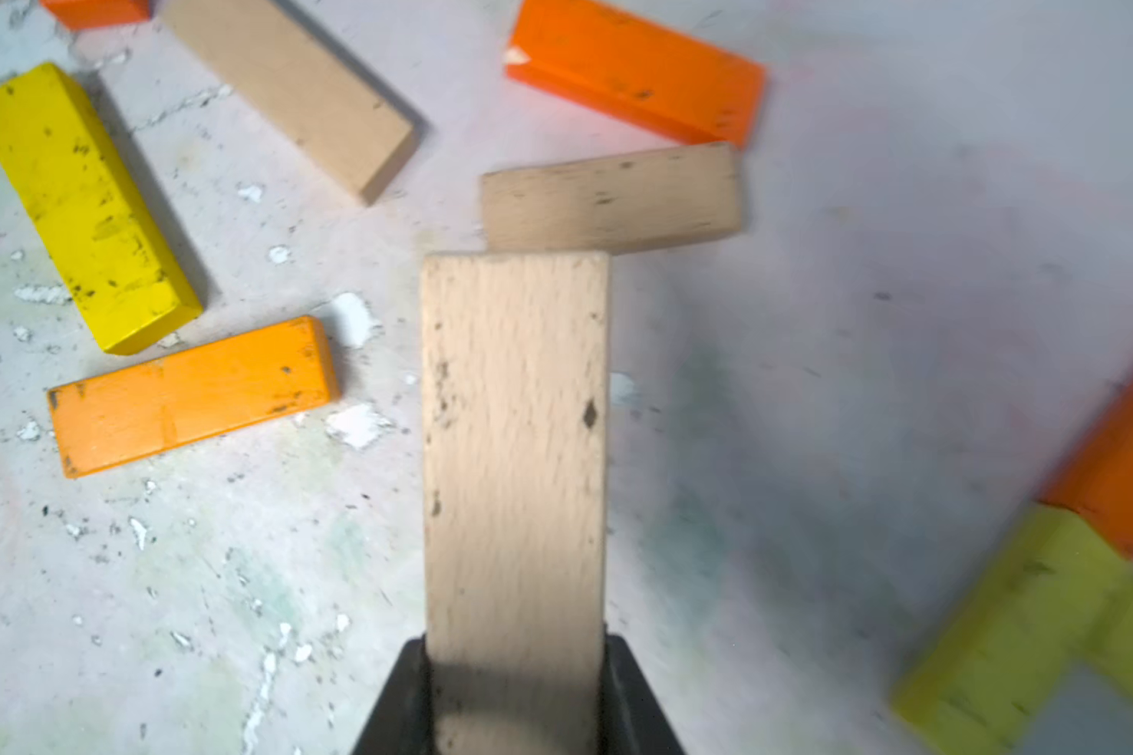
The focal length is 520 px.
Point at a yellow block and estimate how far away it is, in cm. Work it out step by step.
Location: (134, 298)
Opposite edges: (15, 78), (156, 339)
Apparent size = √((156 - 15)² + (339 - 78)²) = 297 px
Actual size ≈ 9.3 cm
Depth = focal length · actual size / apparent size = 520 · 9.3 / 297 = 16.3 cm
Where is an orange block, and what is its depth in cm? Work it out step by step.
Location: (584, 51)
Opposite edges: (516, 24), (755, 115)
Apparent size = √((755 - 516)² + (115 - 24)²) = 256 px
Actual size ≈ 8.9 cm
Depth = focal length · actual size / apparent size = 520 · 8.9 / 256 = 18.1 cm
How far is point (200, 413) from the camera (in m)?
0.17
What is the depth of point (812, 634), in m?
0.18
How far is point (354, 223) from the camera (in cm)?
18.8
